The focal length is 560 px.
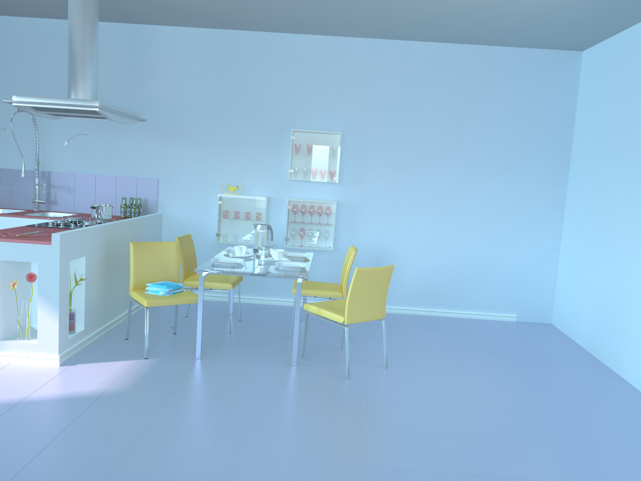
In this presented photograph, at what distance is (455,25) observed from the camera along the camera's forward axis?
4.44 metres

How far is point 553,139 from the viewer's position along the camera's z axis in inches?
199

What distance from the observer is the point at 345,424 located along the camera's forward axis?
2.81m

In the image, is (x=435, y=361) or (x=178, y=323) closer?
(x=435, y=361)

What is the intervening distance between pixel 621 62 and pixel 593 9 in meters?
0.60

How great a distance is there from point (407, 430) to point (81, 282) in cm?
229

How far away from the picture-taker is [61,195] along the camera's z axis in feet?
17.1

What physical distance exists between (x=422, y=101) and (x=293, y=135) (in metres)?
1.22

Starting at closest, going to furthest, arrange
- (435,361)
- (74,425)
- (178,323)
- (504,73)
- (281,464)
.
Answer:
(281,464) → (74,425) → (435,361) → (178,323) → (504,73)

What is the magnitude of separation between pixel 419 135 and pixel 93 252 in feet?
9.73

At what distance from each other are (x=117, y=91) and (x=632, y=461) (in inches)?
189

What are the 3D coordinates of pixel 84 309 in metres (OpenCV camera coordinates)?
(-1.56, 0.46, 3.67)

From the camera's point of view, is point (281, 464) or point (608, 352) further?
point (608, 352)

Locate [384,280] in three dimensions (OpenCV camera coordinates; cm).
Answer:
(41, 26, 358)

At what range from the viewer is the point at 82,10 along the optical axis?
396 centimetres

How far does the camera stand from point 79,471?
7.29 ft

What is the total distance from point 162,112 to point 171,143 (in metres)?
0.29

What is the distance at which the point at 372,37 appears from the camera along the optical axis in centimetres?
496

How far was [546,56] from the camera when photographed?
16.3 ft

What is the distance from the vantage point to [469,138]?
5.08 m

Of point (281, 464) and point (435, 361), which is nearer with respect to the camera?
point (281, 464)

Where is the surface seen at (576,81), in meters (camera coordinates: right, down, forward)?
(2.31, -1.43, 5.00)

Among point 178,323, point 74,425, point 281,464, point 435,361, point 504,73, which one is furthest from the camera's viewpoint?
point 504,73
